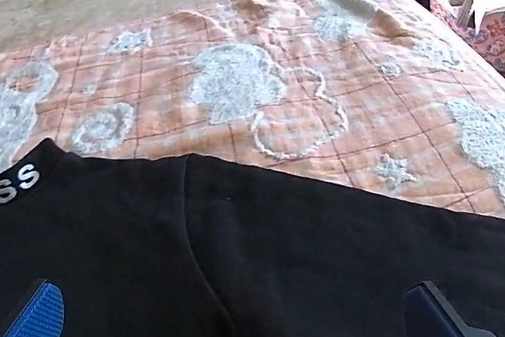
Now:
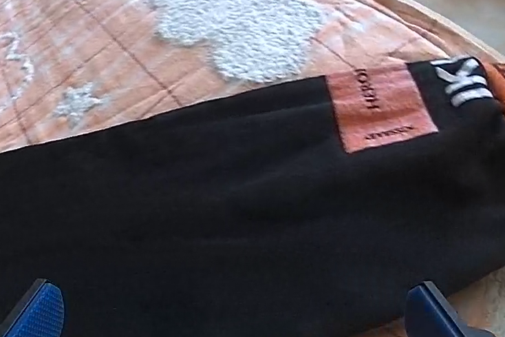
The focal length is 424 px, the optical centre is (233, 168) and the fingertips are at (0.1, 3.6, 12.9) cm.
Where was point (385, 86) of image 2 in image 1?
out of view
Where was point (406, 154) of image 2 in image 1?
out of view
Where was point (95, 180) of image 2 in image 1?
[415, 241]
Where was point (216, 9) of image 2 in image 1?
[498, 145]
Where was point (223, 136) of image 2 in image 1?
[504, 246]
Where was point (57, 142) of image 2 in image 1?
[383, 197]
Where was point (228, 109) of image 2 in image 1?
out of view
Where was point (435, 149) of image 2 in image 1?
out of view
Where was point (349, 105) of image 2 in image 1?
out of view
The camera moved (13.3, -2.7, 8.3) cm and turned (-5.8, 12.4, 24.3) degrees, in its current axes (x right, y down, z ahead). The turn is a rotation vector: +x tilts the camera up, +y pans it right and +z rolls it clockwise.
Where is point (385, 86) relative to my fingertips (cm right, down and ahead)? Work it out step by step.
In image 1: out of view, so can't triangulate
Estimated depth ≈ 18.5 cm
Right of the camera ≈ 7.1 cm
Down from the camera ≈ -3.8 cm
Offset = (right, down, depth) - fingertips = (7.1, -3.8, 18.5) - (0.1, 3.6, 12.9) = (7.0, -7.4, 5.6) cm
Between the fingers? no
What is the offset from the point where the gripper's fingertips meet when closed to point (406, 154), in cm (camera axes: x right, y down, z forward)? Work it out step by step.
In image 1: out of view, so can't triangulate
Estimated depth ≈ 15.9 cm
Right of the camera ≈ 6.9 cm
Down from the camera ≈ -0.6 cm
Offset = (right, down, depth) - fingertips = (6.9, -0.6, 15.9) - (0.1, 3.6, 12.9) = (6.8, -4.2, 3.0) cm
Between the fingers? no
